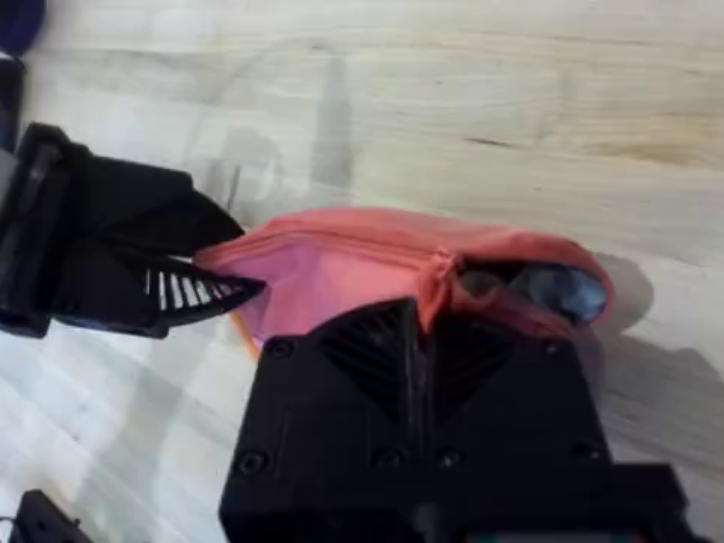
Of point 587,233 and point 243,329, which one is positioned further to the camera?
point 243,329

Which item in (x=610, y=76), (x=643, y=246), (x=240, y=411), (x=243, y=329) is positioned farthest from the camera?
(x=240, y=411)

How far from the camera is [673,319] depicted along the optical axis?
0.245 meters

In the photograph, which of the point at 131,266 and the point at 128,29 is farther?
the point at 128,29

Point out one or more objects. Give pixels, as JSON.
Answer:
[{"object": "zipper", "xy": [442, 279]}]

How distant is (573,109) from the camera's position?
11.43 inches

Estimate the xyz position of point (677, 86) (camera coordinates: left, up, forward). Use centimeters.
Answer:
(-15.7, 9.2, 25.9)

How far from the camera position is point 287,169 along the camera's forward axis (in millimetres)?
419

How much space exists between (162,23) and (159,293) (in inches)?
14.60

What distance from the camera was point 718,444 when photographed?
0.227 m

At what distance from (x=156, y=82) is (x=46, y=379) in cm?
30.8

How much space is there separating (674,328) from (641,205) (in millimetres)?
62

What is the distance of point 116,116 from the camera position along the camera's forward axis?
1.906 ft

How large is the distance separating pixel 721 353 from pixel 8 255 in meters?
0.329

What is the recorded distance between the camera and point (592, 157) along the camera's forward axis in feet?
0.920

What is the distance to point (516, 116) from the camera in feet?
1.019

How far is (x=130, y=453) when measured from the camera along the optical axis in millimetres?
473

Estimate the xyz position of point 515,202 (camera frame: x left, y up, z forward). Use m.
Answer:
(-0.086, 0.039, 0.303)
